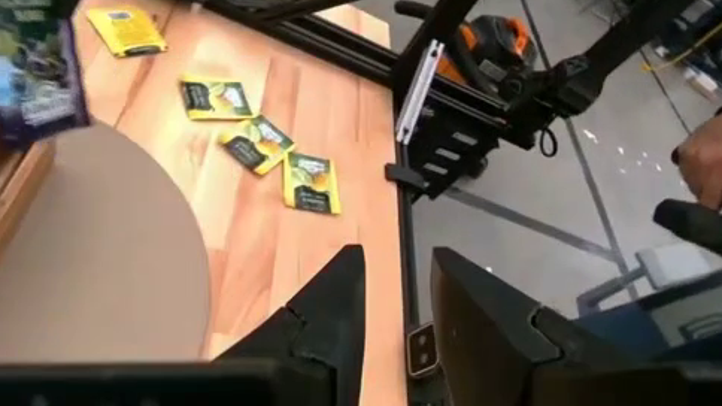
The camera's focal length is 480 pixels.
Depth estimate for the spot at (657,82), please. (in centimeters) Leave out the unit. 442.9
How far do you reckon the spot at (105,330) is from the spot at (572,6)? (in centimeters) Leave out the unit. 468.4
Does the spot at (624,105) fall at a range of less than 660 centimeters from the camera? Yes
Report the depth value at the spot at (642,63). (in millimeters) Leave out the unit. 4541
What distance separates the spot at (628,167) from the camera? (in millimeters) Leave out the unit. 3066
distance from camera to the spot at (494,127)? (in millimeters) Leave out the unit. 809
